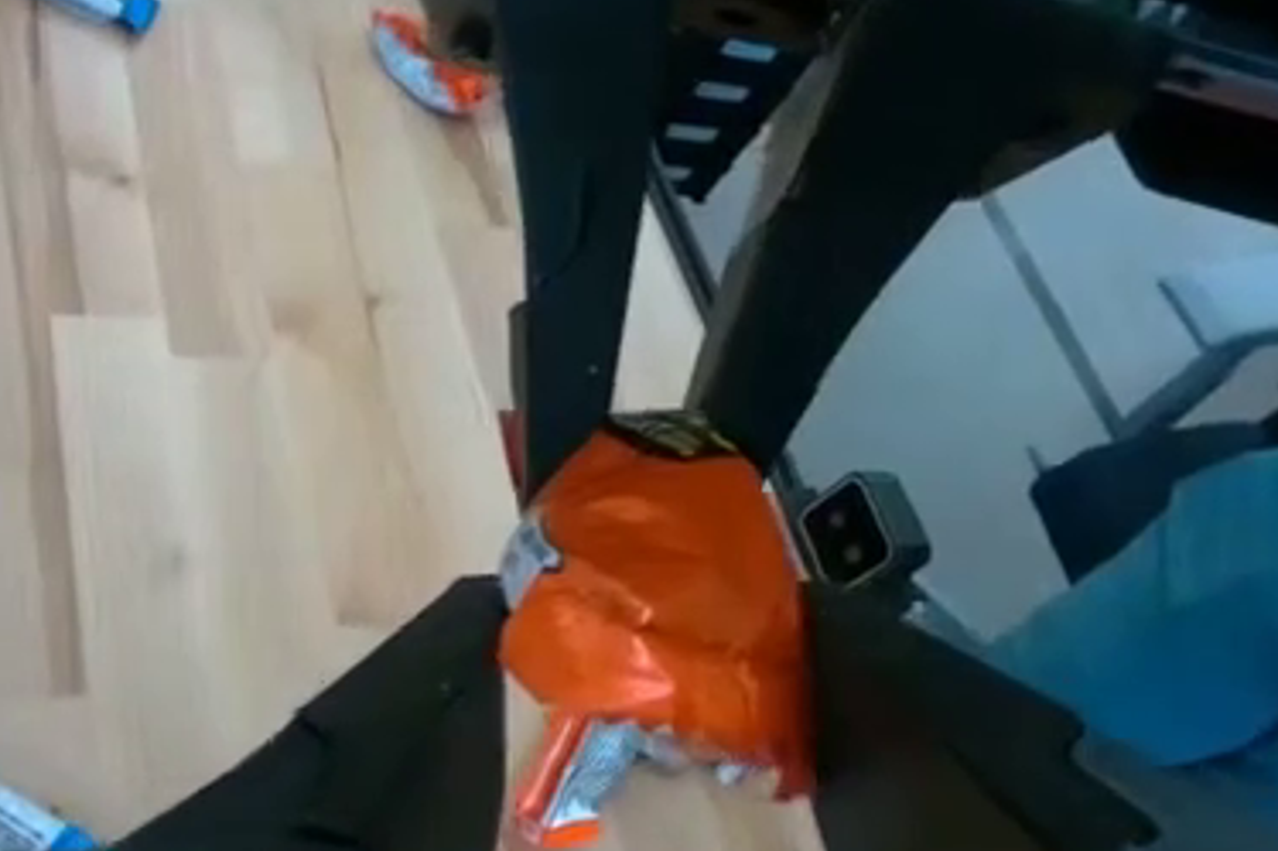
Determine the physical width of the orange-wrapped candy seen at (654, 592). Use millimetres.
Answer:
27
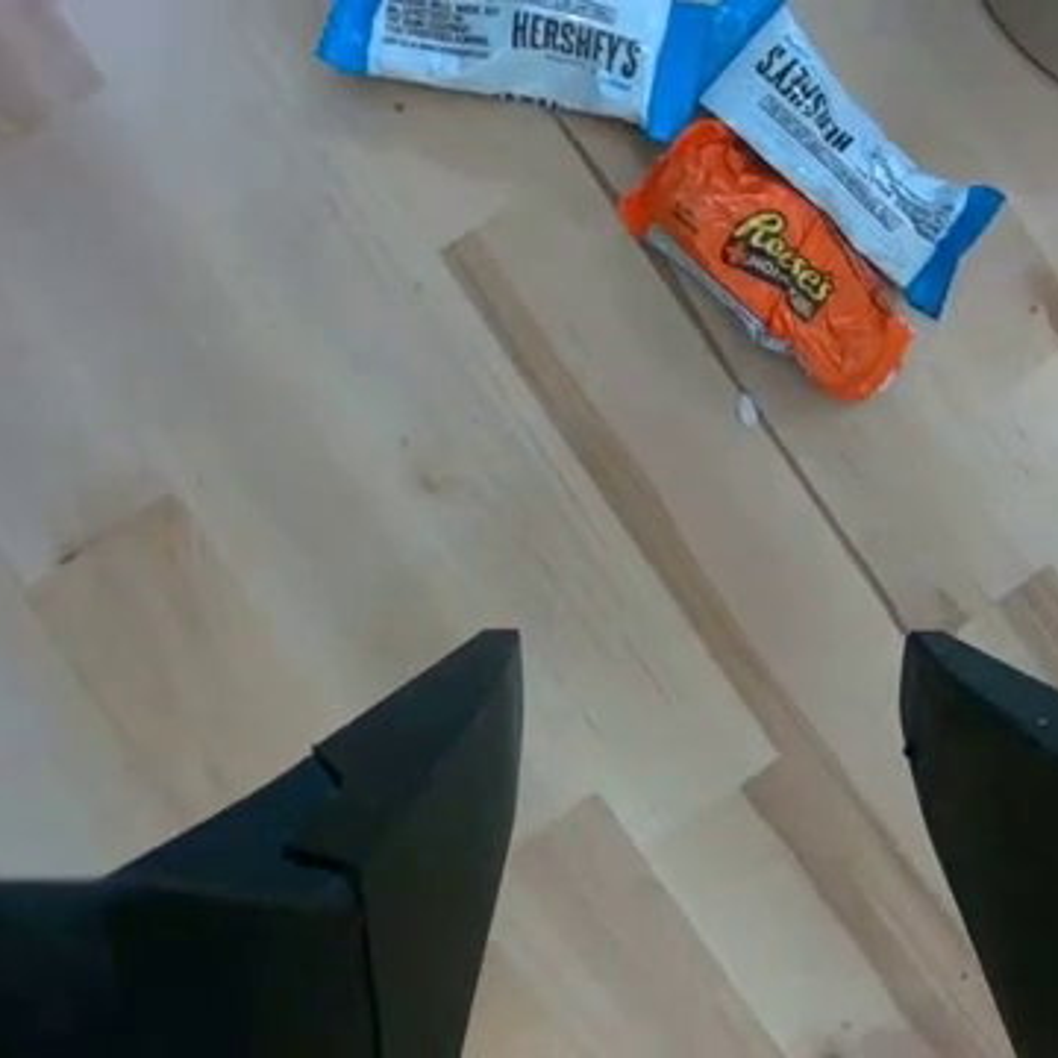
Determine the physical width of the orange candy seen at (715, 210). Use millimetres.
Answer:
31
